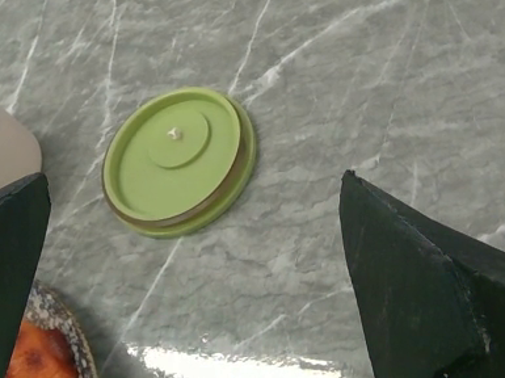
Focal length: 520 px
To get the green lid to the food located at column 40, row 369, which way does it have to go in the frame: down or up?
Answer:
down
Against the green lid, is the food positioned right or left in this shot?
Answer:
left
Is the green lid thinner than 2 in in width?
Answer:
no
